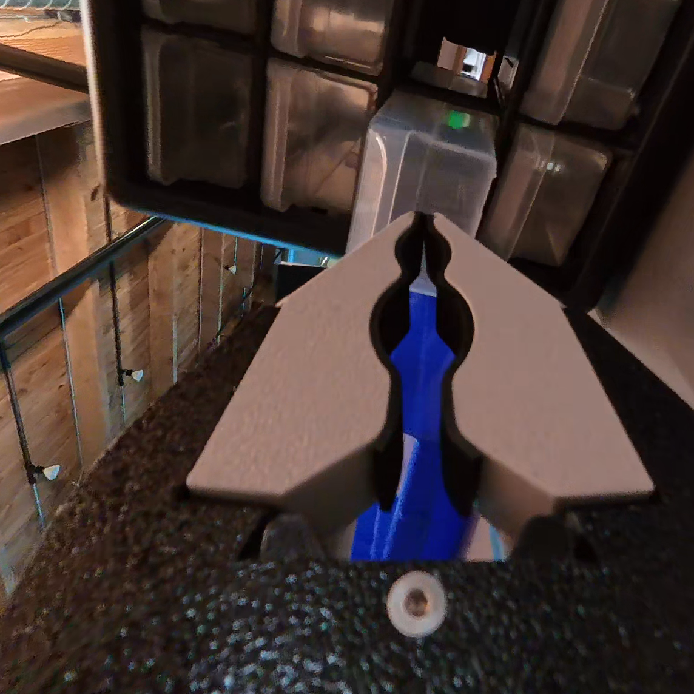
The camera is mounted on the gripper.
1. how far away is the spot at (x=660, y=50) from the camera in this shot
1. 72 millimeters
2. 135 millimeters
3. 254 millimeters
2
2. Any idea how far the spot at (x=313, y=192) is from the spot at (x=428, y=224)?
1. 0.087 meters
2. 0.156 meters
1
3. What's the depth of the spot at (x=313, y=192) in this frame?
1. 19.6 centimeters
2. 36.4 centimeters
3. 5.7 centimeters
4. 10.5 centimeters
1
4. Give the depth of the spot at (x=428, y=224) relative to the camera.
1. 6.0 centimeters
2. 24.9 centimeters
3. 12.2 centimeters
3
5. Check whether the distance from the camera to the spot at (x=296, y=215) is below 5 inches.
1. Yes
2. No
2
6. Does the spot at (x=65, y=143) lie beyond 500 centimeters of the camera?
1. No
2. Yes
1
